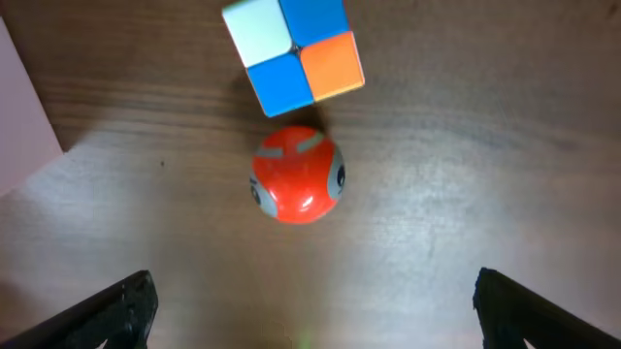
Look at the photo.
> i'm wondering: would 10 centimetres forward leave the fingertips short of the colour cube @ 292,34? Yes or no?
no
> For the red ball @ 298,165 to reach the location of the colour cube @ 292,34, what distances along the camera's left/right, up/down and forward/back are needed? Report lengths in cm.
left by 0.1 centimetres, up by 5.5 centimetres and back by 3.5 centimetres
